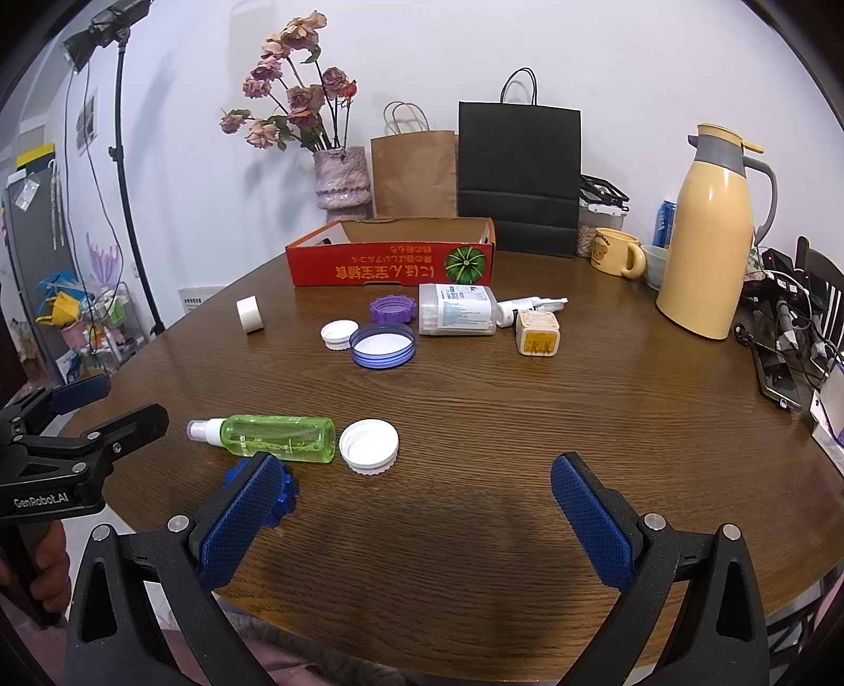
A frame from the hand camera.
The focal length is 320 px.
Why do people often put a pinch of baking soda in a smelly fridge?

Baking soda helps absorb and neutralise bad smells.

need width of the white cap at (368, 446)

About 0.041 meters.

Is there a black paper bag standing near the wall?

Yes, there is

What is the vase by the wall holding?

Pinkish flowers

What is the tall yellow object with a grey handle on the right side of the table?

A thermos jug

